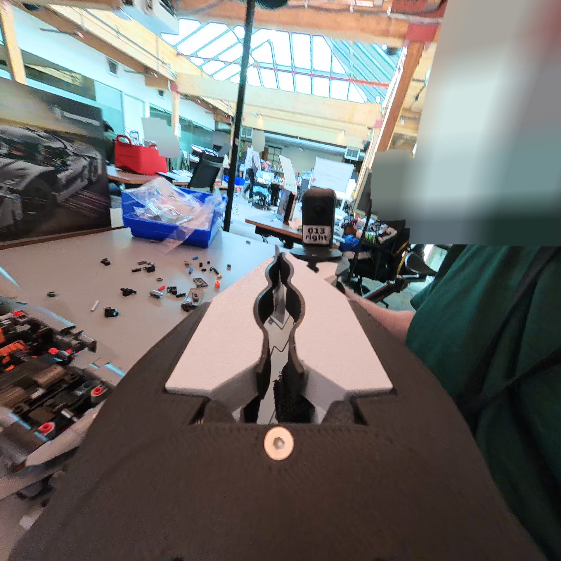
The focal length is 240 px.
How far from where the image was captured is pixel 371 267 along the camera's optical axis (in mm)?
2043

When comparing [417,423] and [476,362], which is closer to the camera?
[417,423]

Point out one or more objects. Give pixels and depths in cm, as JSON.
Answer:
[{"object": "blue bin", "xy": [170, 232], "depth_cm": 57.4}]

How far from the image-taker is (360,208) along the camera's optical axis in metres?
1.70

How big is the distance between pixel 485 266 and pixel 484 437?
0.601ft

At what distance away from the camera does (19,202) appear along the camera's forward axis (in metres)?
0.43

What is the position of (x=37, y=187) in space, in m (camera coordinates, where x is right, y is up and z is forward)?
(-0.464, 0.178, 0.449)

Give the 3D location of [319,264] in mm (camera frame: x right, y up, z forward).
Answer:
(48, 20, 287)

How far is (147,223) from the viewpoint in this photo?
0.56m

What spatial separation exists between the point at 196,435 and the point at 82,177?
0.67 metres

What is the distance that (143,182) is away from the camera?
2.08 meters

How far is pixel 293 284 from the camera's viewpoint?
10.5 cm

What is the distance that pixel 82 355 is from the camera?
19.2 centimetres

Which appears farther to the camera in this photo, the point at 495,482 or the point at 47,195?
the point at 47,195

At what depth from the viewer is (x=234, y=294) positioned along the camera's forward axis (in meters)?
0.10

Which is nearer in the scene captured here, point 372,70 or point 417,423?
point 417,423

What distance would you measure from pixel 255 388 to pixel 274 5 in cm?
202.2

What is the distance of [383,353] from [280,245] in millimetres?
3552
